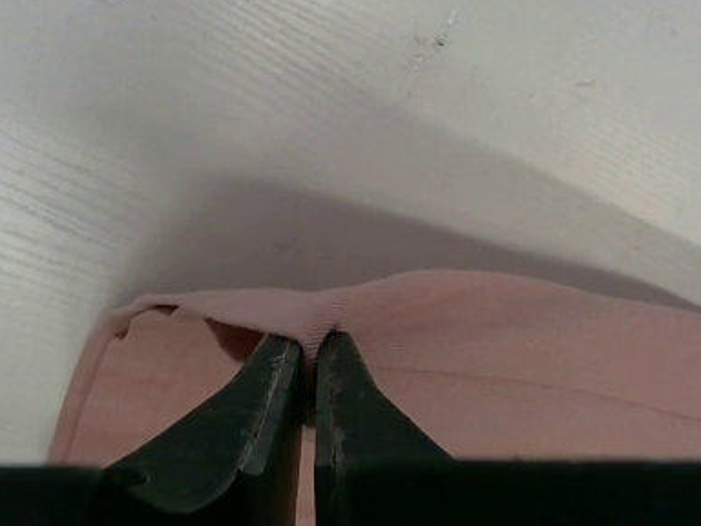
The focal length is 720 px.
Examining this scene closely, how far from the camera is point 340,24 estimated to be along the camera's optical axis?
0.236 meters

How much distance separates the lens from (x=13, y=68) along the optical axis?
217 mm

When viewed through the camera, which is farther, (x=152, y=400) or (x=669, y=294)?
(x=669, y=294)

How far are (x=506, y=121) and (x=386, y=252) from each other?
65 mm

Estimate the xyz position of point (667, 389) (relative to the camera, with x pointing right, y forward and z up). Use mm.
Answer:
(136, 307, -54)

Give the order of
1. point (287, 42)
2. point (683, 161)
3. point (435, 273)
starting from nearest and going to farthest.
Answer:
point (287, 42), point (435, 273), point (683, 161)

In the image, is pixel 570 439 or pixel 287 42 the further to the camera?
pixel 570 439

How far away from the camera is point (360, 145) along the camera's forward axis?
252mm

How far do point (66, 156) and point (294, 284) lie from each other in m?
0.090

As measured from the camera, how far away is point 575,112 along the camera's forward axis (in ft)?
0.879

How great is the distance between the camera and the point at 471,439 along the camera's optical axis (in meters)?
0.287

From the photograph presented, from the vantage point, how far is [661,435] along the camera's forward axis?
1.034ft

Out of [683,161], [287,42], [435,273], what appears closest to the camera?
[287,42]

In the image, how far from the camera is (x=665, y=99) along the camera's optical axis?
0.275 m

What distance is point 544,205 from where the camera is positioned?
278mm

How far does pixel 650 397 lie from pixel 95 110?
0.248 m

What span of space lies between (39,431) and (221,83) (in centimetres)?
14.4

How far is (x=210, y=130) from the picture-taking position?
0.779ft

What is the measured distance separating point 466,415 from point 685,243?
0.118 meters

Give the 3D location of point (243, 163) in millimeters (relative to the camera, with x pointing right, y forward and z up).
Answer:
(-37, 244, 34)

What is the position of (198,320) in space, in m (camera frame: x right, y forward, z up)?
(-0.054, 0.251, -0.020)
